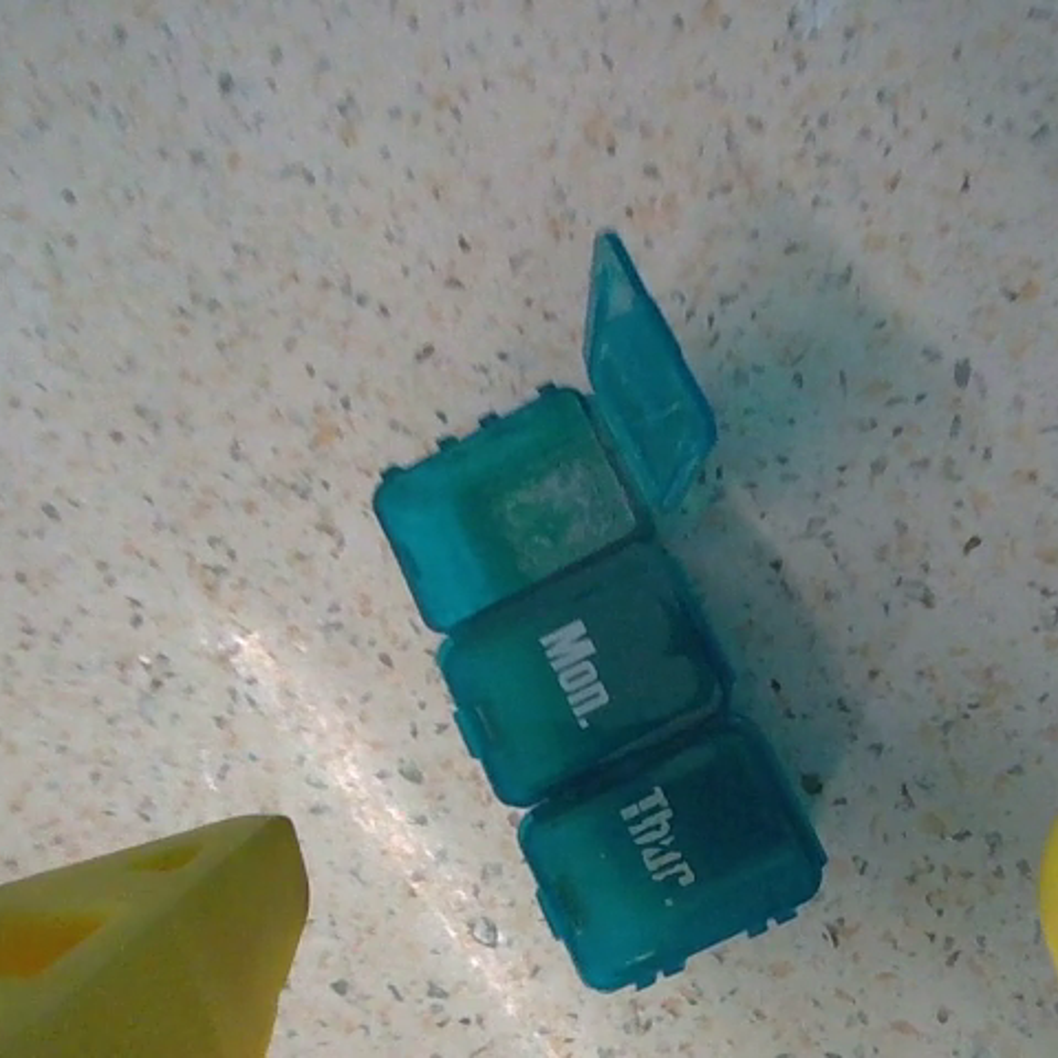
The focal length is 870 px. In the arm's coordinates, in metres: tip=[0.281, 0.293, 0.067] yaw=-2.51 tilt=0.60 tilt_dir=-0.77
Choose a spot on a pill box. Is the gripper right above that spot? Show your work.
Pill box: at (587, 728)
Going straight down, the gripper lands at: (693, 807)
Error right in the image ~ -0.015 m
Error up in the image ~ 0.011 m
Image right, in the arm's axes = (cos(yaw), sin(yaw)) = (cos(-2.51), sin(-2.51)) = (-0.807, -0.590)
Image up, in the arm's axes = (-sin(yaw), cos(yaw)) = (0.590, -0.807)
Move = error right * image right + error up * image up = -0.015 * (-0.807, -0.590) + 0.011 * (0.590, -0.807) = (0.019, 0.000) m
Target = tip + move = (0.281, 0.293) + (0.019, 0.000) = (0.300, 0.293) m
Distance to move = sqrt(0.019**2 + 0.000**2) = 0.019 m
Lined up (within 0.02 m)? 0.019 < 0.02, so yes
